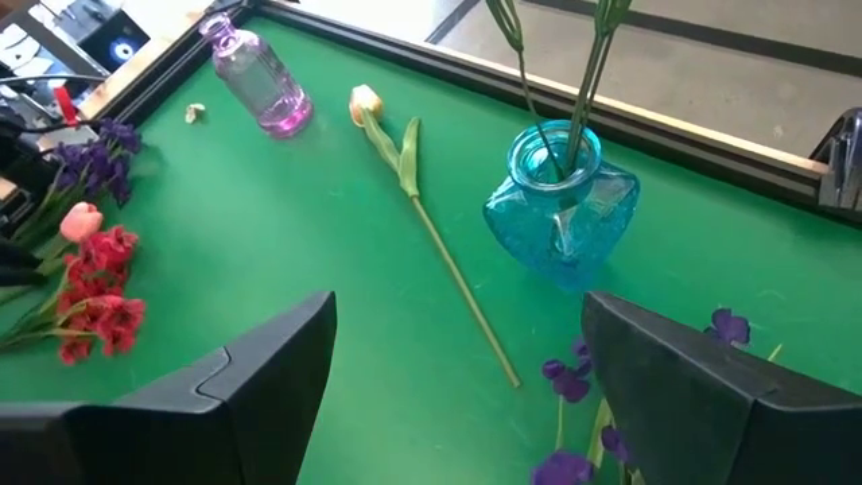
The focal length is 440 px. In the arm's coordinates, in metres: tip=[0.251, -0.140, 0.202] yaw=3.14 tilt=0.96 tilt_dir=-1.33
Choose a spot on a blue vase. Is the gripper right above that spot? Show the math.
Blue vase: at (558, 221)
Going straight down, the gripper lands at: (553, 432)
Error right in the picture ~ 0.025 m
Error up in the picture ~ 0.089 m
Picture right, in the arm's axes = (cos(yaw), sin(yaw)) = (cos(3.14), sin(3.14)) = (-1.000, 0.002)
Picture up, in the arm's axes = (-sin(yaw), cos(yaw)) = (-0.002, -1.000)
Move = error right * picture right + error up * picture up = 0.025 * (-1.000, 0.002) + 0.089 * (-0.002, -1.000) = (-0.025, -0.089) m
New position = tip + move = (0.251, -0.140) + (-0.025, -0.089) = (0.226, -0.229) m
Distance to move = sqrt((-0.025)**2 + (-0.089)**2) = 0.092 m
Lined up (within 0.02 m)? 0.092 >= 0.02, so no
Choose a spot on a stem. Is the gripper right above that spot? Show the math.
Stem: at (414, 200)
Going straight down, the gripper lands at: (553, 432)
Error right in the picture ~ -0.090 m
Error up in the picture ~ 0.190 m
Picture right, in the arm's axes = (cos(yaw), sin(yaw)) = (cos(3.14), sin(3.14)) = (-1.000, 0.002)
Picture up, in the arm's axes = (-sin(yaw), cos(yaw)) = (-0.002, -1.000)
Move = error right * picture right + error up * picture up = -0.090 * (-1.000, 0.002) + 0.190 * (-0.002, -1.000) = (0.090, -0.190) m
New position = tip + move = (0.251, -0.140) + (0.090, -0.190) = (0.341, -0.330) m
Distance to move = sqrt(0.090**2 + (-0.190)**2) = 0.210 m
Lined up (within 0.02 m)? 0.210 >= 0.02, so no
